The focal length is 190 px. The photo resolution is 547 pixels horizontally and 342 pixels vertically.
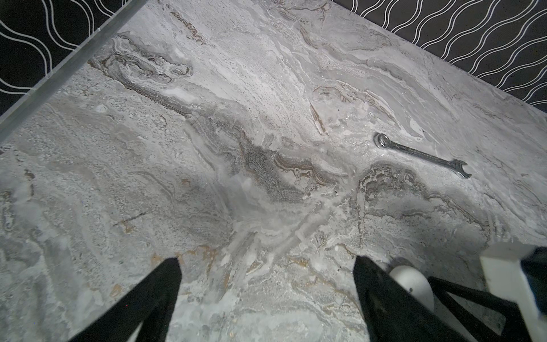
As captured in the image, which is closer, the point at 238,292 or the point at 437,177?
the point at 238,292

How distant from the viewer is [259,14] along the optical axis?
33.1cm

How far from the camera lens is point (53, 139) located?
188 mm

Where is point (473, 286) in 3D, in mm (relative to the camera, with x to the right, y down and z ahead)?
(261, 152, 245)

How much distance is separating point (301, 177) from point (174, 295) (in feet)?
0.57

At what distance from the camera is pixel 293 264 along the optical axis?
0.662 feet

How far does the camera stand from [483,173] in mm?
326

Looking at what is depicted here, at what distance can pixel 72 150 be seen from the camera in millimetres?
188

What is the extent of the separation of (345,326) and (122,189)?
0.26 m

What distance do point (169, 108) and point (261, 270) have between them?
0.20 meters

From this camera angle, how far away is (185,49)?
26.6 cm

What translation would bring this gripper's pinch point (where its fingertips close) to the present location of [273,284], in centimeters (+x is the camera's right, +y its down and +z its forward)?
(0.5, 6.5, 9.7)

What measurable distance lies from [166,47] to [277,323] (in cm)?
33.1

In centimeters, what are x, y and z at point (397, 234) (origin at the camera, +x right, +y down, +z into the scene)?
(16.4, 8.9, 24.4)

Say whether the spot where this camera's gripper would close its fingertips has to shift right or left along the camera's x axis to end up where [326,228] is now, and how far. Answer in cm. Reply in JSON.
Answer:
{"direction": "right", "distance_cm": 6.9}

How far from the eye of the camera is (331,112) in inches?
11.45

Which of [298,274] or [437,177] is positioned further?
[437,177]

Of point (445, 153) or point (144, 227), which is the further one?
point (445, 153)

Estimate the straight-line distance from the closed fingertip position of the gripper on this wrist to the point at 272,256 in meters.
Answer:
0.11

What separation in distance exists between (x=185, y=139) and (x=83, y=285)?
0.478ft

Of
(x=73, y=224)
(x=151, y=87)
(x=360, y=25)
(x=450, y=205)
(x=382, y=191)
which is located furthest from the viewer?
(x=360, y=25)

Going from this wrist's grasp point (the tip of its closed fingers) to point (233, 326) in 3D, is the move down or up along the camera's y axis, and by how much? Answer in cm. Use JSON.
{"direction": "down", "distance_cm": 8.9}

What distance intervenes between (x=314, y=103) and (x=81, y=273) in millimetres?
310

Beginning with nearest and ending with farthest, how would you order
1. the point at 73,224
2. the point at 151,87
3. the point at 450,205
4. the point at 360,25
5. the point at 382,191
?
the point at 73,224 → the point at 151,87 → the point at 382,191 → the point at 450,205 → the point at 360,25

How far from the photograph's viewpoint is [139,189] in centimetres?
19.1

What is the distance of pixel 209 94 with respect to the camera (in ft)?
0.82

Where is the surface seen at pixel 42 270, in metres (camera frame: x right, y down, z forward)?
(-0.181, 0.084, 0.154)
